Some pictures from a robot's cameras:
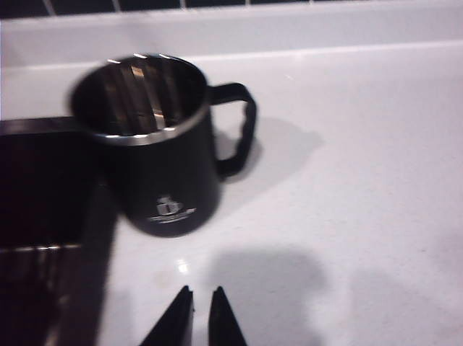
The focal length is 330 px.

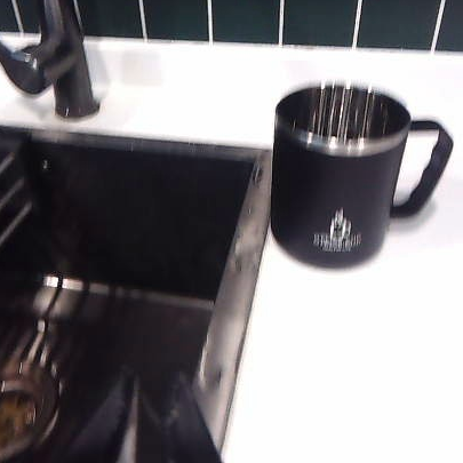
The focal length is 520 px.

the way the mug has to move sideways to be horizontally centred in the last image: left.
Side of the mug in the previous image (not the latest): left.
